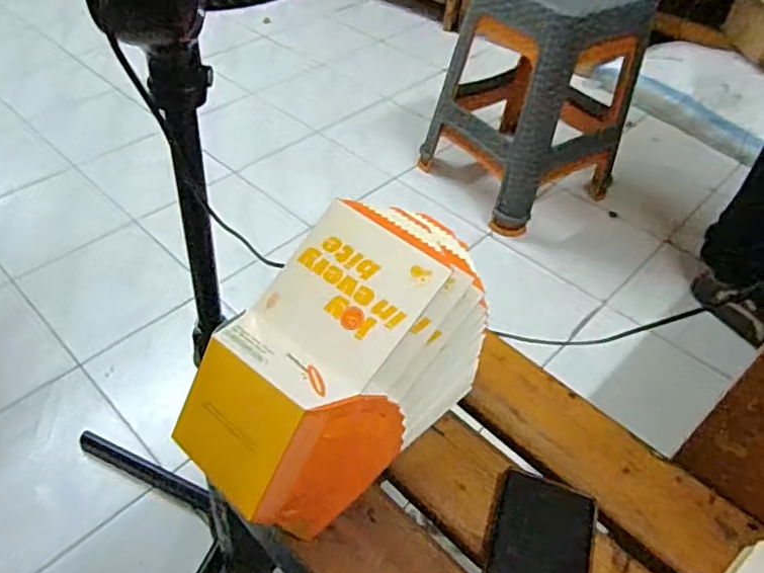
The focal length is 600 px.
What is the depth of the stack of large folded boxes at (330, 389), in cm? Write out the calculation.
Opposite edges: (455, 236), (220, 493)
Real size ≈ 27.0 cm
Apparent size = √((455 - 220)² + (493 - 236)²) = 348 px
Depth = focal length · real size / apparent size = 600 · 27.0 / 348 = 46.6 cm
